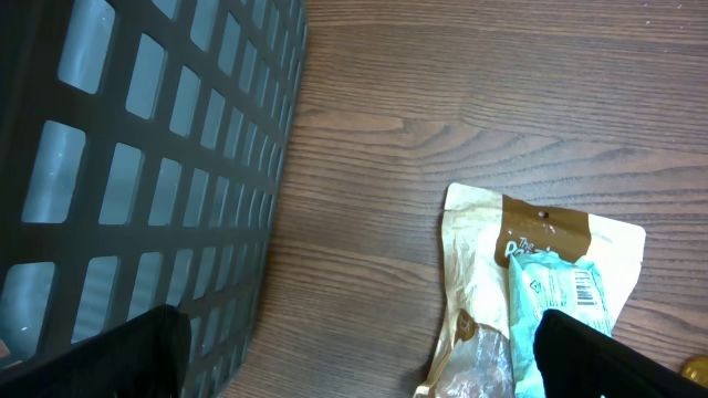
- Say whether the arm needs to shift left or right to align with the teal packet seen at (554, 283).
- right
- Would a 8cm advance of the TCP along its approach vector fall short of the teal packet seen at (554, 283)?
- yep
